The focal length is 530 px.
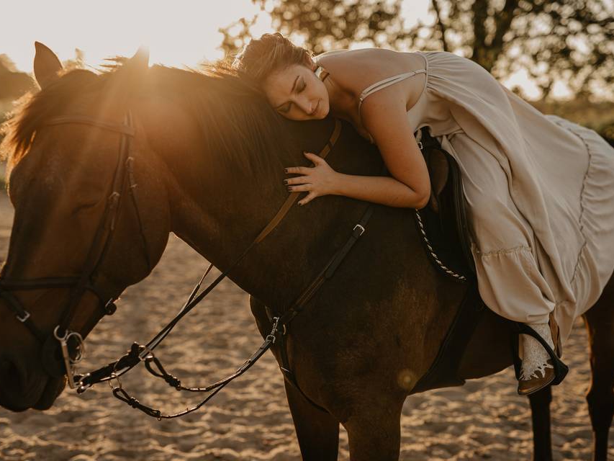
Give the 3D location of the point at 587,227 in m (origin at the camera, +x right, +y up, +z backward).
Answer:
(1.48, 0.02, -2.81)

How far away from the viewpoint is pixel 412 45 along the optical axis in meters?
10.3

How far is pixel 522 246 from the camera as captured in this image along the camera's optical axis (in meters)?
2.23

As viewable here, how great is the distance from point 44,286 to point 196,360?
178 inches

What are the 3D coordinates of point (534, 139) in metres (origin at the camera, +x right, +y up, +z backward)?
(1.25, 0.50, -2.92)

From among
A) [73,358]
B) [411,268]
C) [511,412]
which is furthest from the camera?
[511,412]

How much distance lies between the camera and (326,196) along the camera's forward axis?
2093 millimetres

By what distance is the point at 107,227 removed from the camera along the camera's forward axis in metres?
1.70

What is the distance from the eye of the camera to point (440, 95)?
91.8 inches

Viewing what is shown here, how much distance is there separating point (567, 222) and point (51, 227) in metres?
2.32

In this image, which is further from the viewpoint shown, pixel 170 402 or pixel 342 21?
pixel 342 21

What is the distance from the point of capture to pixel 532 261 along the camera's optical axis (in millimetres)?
2243

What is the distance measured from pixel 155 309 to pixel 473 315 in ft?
20.6

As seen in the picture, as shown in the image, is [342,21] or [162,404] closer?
[162,404]

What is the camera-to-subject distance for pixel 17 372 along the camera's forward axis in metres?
1.69

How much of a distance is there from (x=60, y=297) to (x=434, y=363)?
5.02ft

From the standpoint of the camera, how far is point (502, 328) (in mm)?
2524

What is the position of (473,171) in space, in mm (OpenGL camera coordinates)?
(709, 253, -2269)

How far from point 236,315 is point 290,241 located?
586cm

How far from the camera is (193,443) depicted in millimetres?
4192

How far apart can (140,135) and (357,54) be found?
97 cm

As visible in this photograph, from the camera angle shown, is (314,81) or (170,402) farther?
(170,402)

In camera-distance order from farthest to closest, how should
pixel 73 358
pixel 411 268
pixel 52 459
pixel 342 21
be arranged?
pixel 342 21 > pixel 52 459 > pixel 411 268 > pixel 73 358
